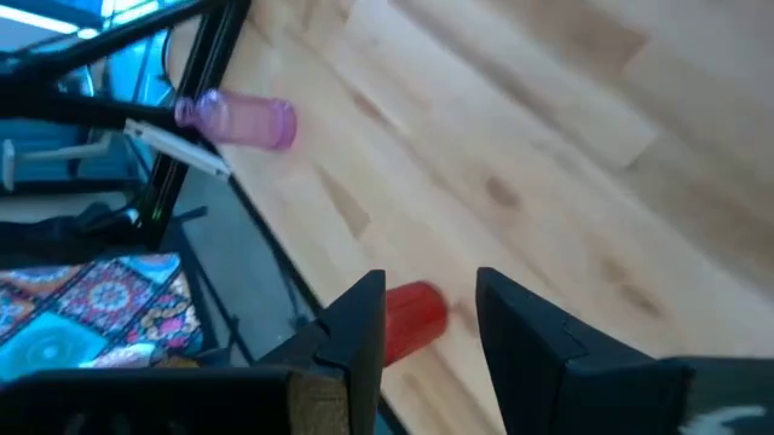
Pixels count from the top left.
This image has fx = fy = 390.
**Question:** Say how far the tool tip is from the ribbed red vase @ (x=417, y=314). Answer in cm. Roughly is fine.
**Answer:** 24 cm in a straight line.

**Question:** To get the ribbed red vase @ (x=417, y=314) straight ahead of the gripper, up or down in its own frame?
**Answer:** You'd move down.

